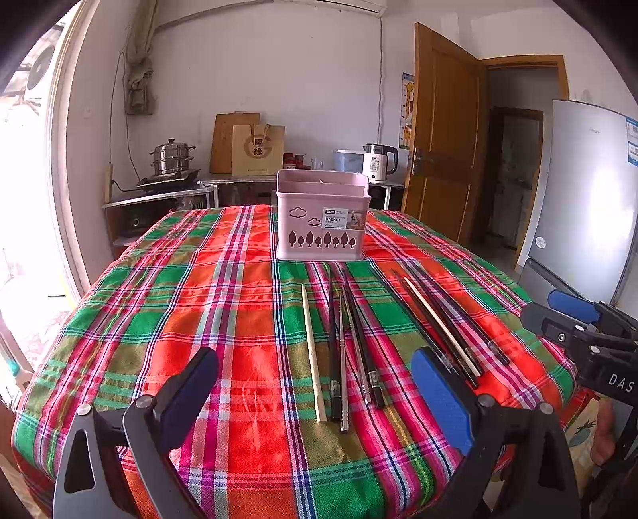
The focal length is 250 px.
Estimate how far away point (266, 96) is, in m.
1.32
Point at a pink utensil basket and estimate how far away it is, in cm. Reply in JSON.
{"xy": [322, 208], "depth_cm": 36.3}
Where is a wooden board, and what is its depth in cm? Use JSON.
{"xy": [224, 121], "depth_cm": 132.6}
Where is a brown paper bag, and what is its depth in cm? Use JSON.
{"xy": [258, 145], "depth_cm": 125.7}
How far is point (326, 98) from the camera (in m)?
1.40
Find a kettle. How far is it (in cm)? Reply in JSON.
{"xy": [375, 159], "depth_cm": 126.5}
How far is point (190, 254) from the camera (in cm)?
37.9
